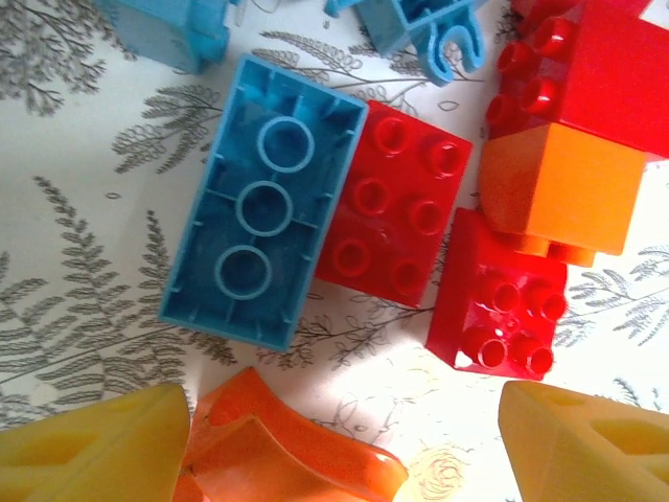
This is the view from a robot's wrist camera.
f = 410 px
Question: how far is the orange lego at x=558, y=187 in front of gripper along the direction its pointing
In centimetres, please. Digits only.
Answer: 3.1

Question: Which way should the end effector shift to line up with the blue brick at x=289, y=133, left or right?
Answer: left

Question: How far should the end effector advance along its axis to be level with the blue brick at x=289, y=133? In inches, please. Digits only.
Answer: 1.2

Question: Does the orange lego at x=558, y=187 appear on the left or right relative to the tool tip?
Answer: right

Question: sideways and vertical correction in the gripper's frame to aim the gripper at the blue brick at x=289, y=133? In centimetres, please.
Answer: left: 1.4 and up: 5.5

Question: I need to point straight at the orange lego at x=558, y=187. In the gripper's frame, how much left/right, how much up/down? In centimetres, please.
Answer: right: 5.4 and up: 4.2

